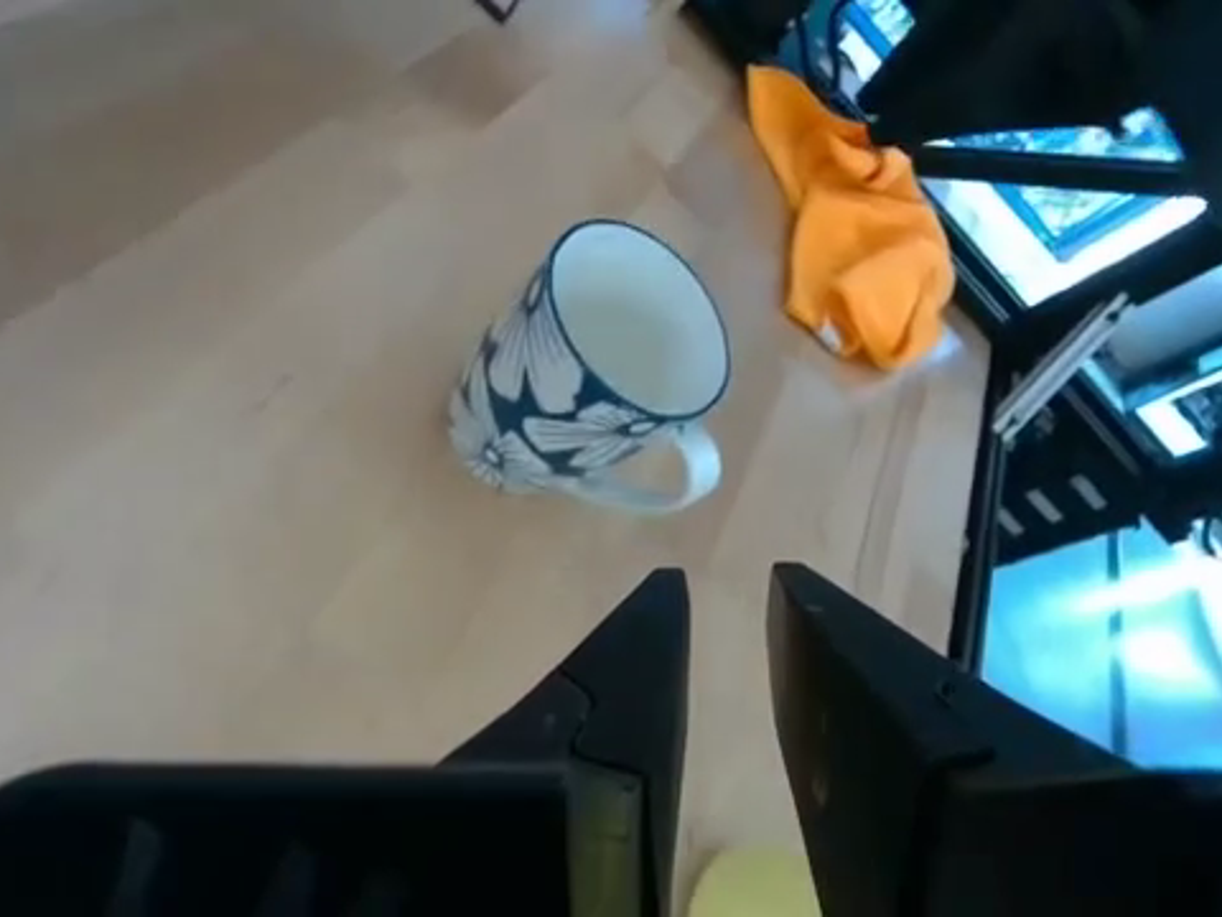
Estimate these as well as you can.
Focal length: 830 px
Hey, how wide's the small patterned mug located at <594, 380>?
9.6cm

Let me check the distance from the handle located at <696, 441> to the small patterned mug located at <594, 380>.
4.9cm

